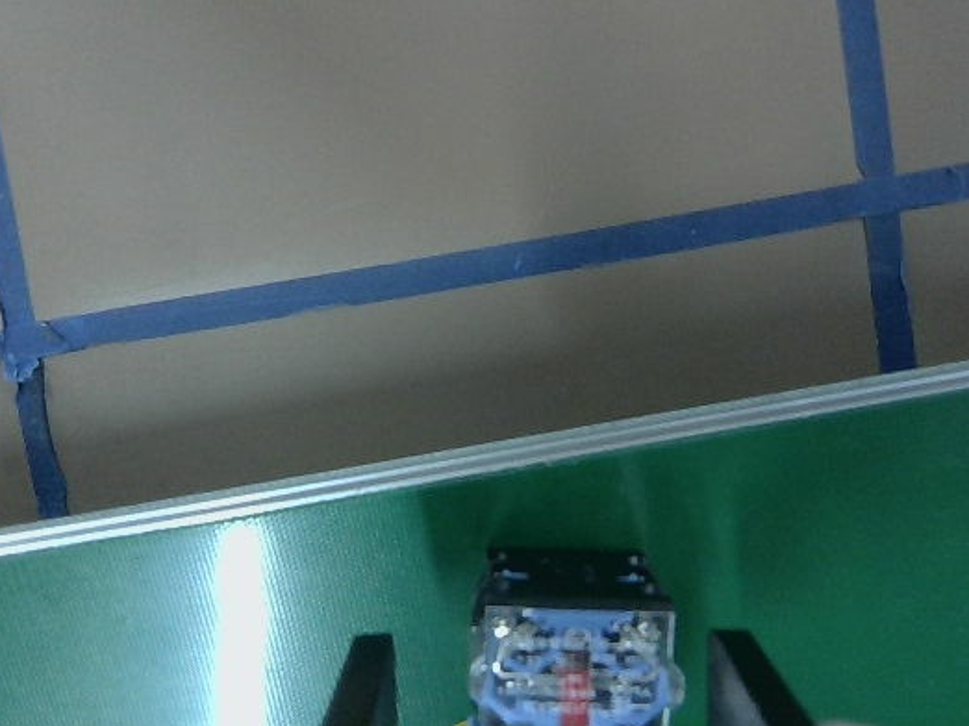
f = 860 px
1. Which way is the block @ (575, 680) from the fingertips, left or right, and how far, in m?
Right 0.005 metres
